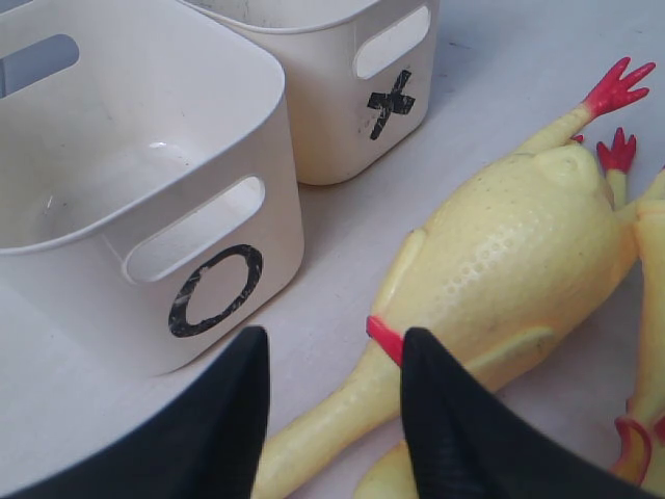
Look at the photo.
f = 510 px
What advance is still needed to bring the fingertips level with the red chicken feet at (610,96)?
20.5 cm
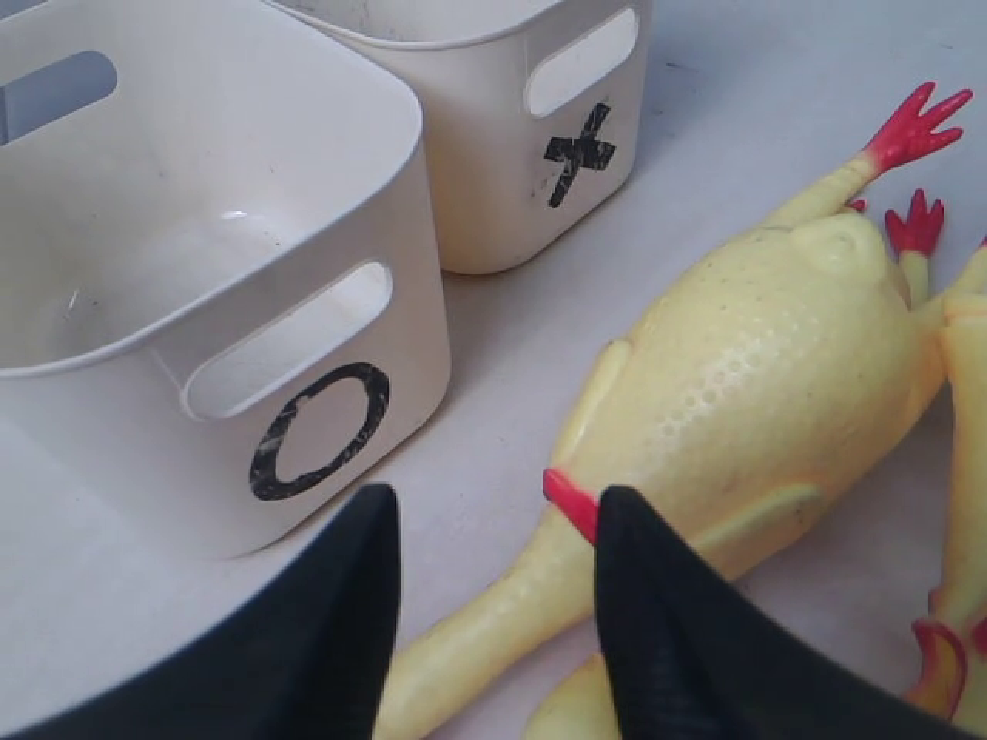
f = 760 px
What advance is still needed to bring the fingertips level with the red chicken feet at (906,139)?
20.6 cm
